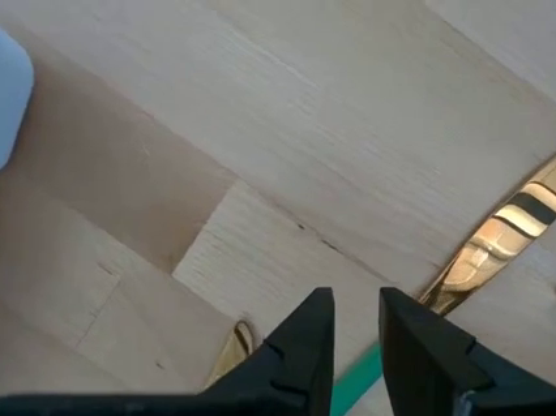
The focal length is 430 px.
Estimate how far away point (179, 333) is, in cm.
17.0
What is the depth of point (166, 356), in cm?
17.1
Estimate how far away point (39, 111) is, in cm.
16.5
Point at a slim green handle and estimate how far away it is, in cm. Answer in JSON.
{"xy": [363, 373], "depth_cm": 17.0}
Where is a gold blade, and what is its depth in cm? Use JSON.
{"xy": [522, 217], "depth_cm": 16.7}
